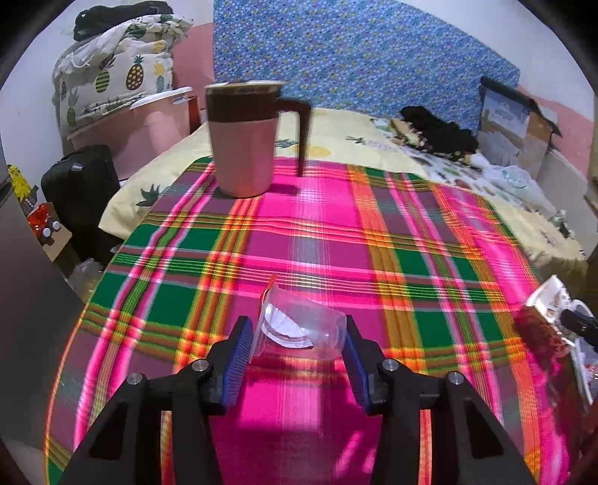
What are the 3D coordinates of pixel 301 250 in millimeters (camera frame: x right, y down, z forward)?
(5, -10, 206)

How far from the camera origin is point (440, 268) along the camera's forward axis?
0.672 ft

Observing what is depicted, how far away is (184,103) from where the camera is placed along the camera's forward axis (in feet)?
2.344

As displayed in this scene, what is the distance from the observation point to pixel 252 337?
10.7cm

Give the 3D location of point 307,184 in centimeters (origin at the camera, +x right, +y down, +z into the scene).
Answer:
(1.4, -10.3, 29.4)

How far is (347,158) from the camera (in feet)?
1.923

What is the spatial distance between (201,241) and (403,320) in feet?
0.623

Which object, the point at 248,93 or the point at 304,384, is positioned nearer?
the point at 304,384

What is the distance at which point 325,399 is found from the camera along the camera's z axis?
121 mm

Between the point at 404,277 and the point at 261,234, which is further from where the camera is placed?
the point at 261,234

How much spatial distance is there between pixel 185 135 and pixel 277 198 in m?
0.858

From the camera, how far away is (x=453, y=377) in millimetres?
61

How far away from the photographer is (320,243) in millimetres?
215

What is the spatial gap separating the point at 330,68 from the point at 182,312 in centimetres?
131.7

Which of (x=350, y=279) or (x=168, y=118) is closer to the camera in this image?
(x=350, y=279)

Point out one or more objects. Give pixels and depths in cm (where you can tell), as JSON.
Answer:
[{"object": "pink jug", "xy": [243, 137], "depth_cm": 20.3}, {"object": "plaid cloth", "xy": [336, 238], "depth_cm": 22.1}, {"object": "clear plastic cup", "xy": [299, 324]}]

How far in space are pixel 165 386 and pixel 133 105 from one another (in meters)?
0.852

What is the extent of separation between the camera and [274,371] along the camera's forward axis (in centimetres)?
13.1
